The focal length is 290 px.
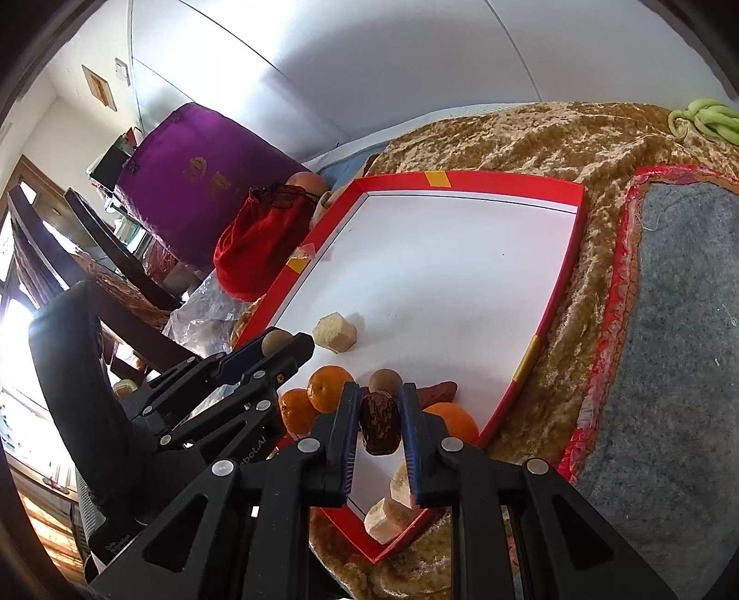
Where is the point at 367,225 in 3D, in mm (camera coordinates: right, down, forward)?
(-11, -99, 300)

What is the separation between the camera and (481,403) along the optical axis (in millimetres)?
147

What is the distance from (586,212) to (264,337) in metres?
0.237

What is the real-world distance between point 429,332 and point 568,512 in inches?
5.87

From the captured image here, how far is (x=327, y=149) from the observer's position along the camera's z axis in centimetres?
56.5

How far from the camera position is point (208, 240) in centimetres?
42.2

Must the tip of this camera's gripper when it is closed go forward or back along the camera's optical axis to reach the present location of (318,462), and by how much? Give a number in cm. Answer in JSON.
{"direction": "back", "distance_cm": 5.5}

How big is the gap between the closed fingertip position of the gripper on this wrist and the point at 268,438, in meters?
0.055

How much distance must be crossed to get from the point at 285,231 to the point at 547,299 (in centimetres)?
28.8

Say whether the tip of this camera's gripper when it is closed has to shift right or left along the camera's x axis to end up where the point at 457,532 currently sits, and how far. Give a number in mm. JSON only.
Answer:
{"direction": "right", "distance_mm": 18}

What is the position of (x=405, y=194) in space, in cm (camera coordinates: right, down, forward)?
(3.0, -13.3, 28.8)

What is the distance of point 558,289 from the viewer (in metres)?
0.130

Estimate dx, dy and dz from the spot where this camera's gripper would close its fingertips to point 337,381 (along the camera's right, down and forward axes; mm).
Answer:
(-28, 7, 59)

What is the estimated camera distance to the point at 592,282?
0.132m

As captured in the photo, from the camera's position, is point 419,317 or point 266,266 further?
point 266,266

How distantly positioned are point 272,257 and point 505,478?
0.322 metres

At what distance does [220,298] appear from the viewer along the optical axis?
42.2cm

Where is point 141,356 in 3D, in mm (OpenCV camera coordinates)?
(-361, 61, 322)

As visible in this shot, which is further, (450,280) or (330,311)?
(330,311)

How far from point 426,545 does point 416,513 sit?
24 millimetres

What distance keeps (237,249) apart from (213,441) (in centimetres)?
28.0

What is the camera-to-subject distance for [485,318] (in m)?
0.171

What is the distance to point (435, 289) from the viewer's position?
20.5cm

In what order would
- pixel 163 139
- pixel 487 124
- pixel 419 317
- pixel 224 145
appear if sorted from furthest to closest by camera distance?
pixel 224 145 → pixel 163 139 → pixel 487 124 → pixel 419 317

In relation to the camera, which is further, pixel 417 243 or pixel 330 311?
pixel 330 311

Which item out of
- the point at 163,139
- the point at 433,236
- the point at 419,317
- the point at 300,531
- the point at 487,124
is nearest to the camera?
the point at 300,531

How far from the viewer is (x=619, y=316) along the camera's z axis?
11.4 centimetres
